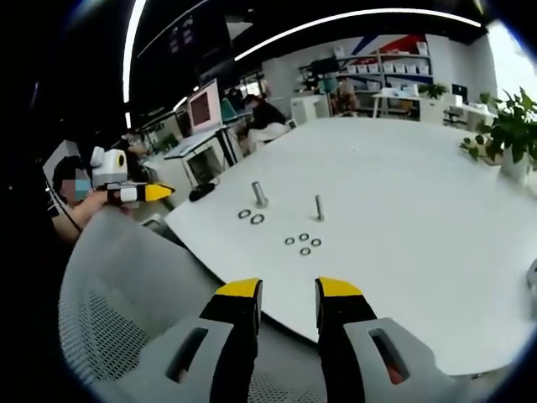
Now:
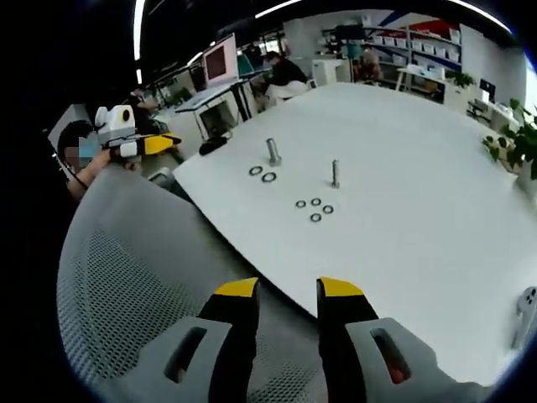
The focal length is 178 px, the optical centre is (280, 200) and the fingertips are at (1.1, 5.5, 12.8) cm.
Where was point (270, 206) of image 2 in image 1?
[260, 246]
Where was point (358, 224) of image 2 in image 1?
[347, 251]
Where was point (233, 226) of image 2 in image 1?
[226, 268]
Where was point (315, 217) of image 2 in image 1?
[305, 251]
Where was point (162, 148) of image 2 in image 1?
[159, 196]
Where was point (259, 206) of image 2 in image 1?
[250, 246]
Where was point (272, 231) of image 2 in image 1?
[264, 268]
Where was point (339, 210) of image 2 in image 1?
[326, 241]
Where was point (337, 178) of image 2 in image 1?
[322, 211]
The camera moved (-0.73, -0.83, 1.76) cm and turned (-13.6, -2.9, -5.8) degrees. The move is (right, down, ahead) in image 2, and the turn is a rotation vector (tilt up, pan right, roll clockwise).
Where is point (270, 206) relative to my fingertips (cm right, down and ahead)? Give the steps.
Same point in image 1: (260, 246)
Lens distortion: small
With the camera's turn undone = (260, 246) rotated by (13.6, 2.9, 5.8) degrees = (267, 201)
Parallax in y = 201 - 206 = -5 px, too small to triangulate
Depth by eye ≈ 34.3 cm
Right of the camera = (x - centre x) · depth / focal length = (270 - 280) · 34.3 / 178 = -1.9 cm
Down from the camera = (y - centre y) · depth / focal length = (206 - 200) · 34.3 / 178 = 1.2 cm
Offset = (right, down, depth) - fingertips = (-1.9, 1.2, 34.3) - (1.1, 5.5, 12.8) = (-3.0, -4.3, 21.5) cm
Between the fingers? no
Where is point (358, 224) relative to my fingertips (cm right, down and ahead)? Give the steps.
Same point in image 1: (347, 251)
Lens distortion: small
With the camera's turn undone = (347, 251) rotated by (13.6, 2.9, 5.8) degrees = (351, 215)
Parallax in y = 215 - 224 = -9 px, too small to triangulate
Depth by eye ≈ 27.4 cm
Right of the camera ≈ 13.0 cm
Down from the camera ≈ 4.0 cm
Offset = (right, down, depth) - fingertips = (13.0, 4.0, 27.4) - (1.1, 5.5, 12.8) = (11.9, -1.5, 14.6) cm
Between the fingers? no
